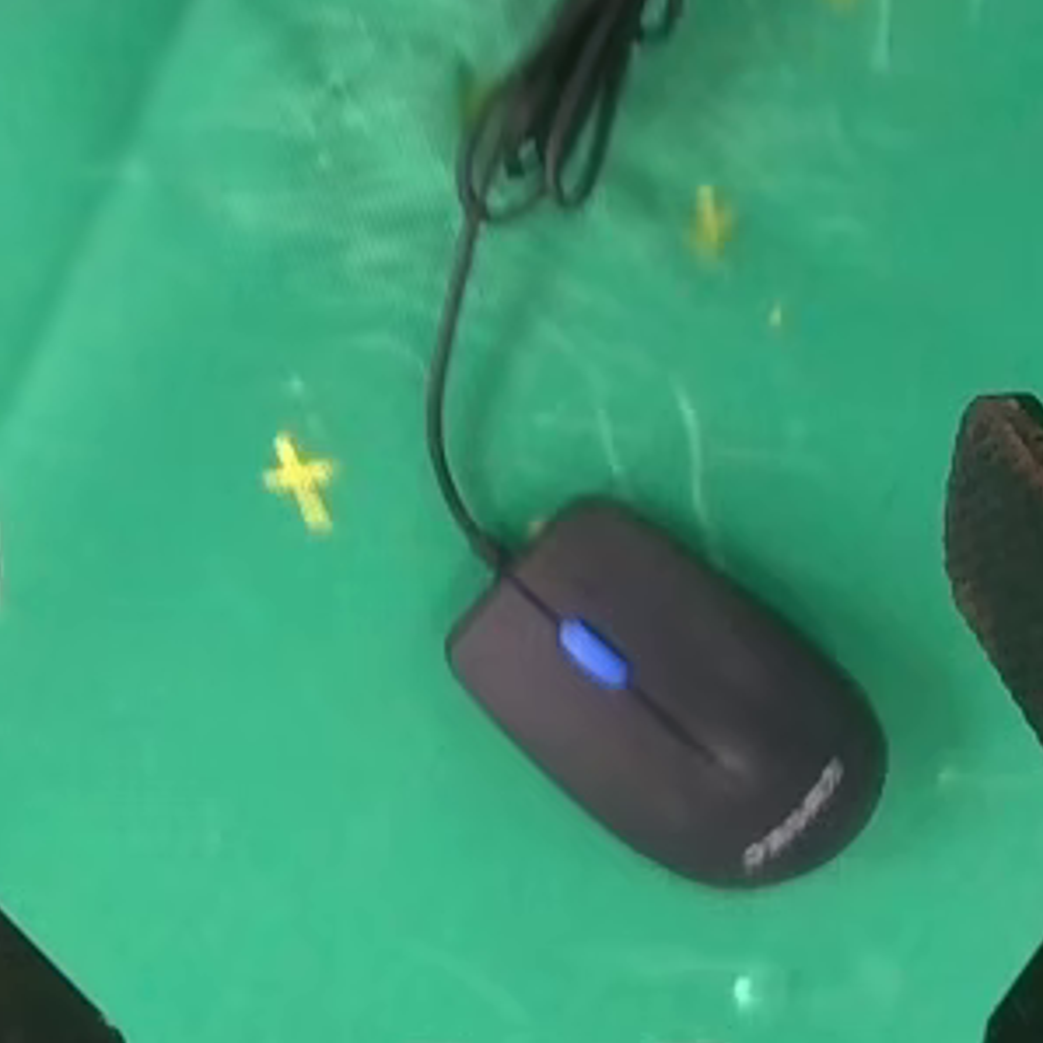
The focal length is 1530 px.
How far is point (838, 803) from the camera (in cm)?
32.9
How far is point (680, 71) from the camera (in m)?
0.310
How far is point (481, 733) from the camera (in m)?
0.351
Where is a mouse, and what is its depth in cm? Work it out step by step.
Location: (663, 694)
Opposite edges: (506, 561), (841, 848)
Span in the image = sqrt((841 - 506)^2 + (848 - 561)^2) = 441 px
Physical span ≈ 9.6 cm
Depth = focal length * physical span / span in the image = 1530 * 9.6 / 441 = 33.3 cm
